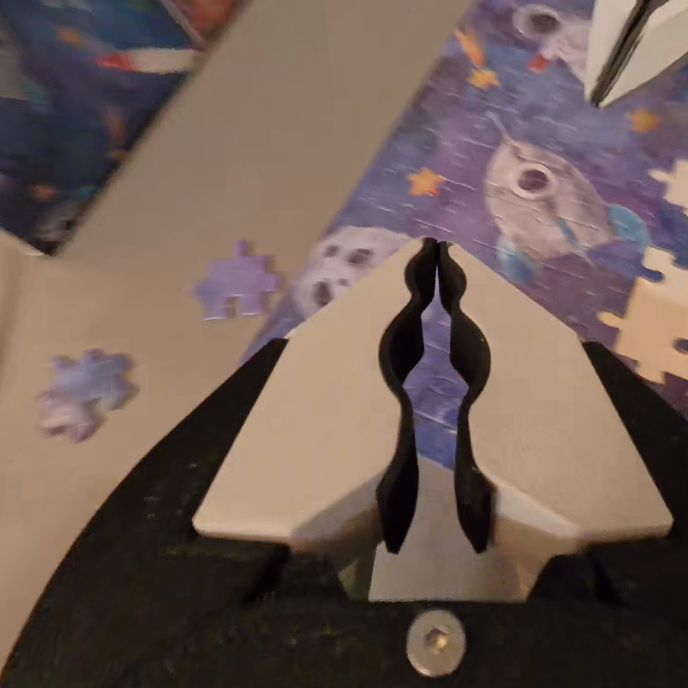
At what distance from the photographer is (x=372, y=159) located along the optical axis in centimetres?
24.9

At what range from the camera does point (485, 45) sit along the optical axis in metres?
0.261

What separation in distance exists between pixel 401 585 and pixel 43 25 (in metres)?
0.280

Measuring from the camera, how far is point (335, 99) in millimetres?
271

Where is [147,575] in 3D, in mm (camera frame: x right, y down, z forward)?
(-22, 27, 68)

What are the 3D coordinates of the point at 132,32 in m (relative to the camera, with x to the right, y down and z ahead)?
(-0.105, -0.162, 0.273)

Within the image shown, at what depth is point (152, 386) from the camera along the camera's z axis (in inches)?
9.06

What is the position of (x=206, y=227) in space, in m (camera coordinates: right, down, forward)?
(-0.063, -0.058, 0.257)

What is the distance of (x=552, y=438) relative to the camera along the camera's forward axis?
73mm

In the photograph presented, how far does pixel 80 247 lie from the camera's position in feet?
0.882

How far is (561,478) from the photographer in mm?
68

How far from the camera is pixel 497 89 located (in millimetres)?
248

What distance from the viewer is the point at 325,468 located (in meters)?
0.076
